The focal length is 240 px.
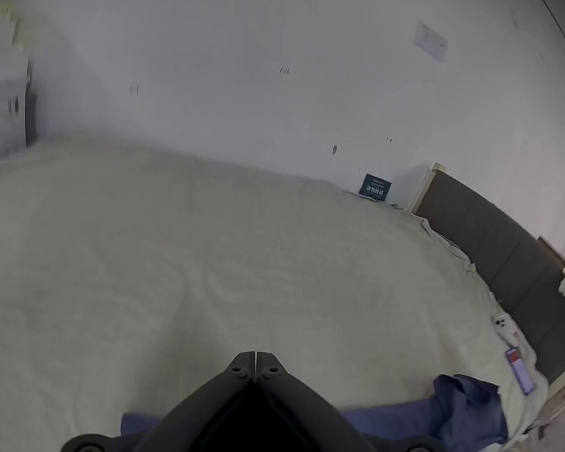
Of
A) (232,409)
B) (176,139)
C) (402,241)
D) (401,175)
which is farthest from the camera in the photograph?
(401,175)

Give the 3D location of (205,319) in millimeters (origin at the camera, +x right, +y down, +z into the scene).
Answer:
(-109, 133, 318)

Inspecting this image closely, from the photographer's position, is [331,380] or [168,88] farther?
[168,88]

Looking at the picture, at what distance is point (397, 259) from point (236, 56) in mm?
1006

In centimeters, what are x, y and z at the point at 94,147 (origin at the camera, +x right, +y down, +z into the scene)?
(-74.5, -34.0, 74.9)

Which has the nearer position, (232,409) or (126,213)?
(232,409)

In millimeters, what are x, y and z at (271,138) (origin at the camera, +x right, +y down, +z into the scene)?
(-44, -408, 1092)

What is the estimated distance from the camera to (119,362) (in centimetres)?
21.1

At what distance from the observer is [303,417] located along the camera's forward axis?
57 millimetres

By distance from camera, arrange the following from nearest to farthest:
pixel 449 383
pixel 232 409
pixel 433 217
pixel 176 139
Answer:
1. pixel 232 409
2. pixel 449 383
3. pixel 176 139
4. pixel 433 217

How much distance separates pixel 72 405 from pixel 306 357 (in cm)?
31.6

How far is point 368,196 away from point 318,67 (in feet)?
2.381

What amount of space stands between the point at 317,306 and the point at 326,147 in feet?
3.001

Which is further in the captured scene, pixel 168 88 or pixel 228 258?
pixel 168 88

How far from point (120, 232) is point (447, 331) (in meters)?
0.779

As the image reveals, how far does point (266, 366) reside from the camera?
8.8cm

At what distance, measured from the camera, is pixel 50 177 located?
0.471 meters

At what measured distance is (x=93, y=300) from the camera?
0.861ft

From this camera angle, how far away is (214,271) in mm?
405

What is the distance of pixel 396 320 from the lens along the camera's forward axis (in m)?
0.457

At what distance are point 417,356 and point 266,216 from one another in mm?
497

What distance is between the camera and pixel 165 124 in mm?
969

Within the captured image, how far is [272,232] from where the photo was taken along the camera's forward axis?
23.18 inches
